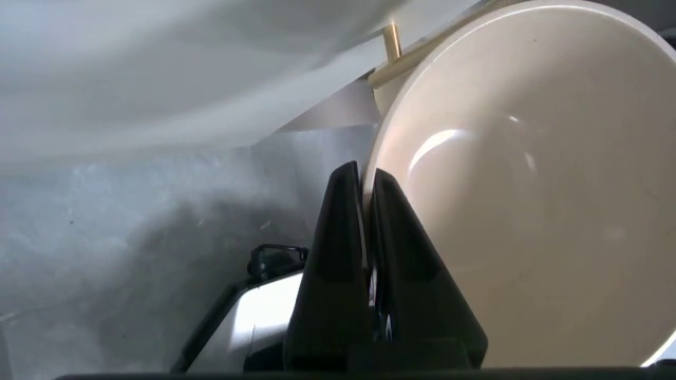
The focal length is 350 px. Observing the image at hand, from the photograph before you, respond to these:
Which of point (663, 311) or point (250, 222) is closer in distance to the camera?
point (663, 311)

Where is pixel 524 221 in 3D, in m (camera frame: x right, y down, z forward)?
(0.103, 0.015, 0.188)

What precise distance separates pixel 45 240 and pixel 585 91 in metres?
0.760

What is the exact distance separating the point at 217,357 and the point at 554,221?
0.499m

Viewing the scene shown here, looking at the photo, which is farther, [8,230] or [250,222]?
[250,222]

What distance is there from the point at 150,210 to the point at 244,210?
0.608 ft

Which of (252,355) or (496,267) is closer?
(496,267)

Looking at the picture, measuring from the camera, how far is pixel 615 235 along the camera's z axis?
17.3 centimetres

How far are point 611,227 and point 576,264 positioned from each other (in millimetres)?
25

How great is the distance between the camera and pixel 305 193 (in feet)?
2.742

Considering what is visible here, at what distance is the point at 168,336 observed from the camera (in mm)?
693

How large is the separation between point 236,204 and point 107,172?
24.5cm

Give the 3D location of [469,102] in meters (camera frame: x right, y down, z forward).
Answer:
(0.066, -0.045, 0.171)

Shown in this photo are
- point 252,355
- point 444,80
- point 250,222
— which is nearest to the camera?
point 444,80

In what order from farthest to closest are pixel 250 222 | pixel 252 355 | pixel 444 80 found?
pixel 250 222 → pixel 252 355 → pixel 444 80

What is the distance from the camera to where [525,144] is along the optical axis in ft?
0.607

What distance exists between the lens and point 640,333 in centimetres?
15.6

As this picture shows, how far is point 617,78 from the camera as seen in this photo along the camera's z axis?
152 millimetres

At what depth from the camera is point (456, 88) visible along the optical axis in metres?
0.160

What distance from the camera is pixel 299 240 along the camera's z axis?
2.745ft

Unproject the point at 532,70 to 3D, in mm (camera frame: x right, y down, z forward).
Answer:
(92, -58, 160)

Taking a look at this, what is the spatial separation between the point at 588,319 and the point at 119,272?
2.379ft

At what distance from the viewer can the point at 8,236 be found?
0.558m
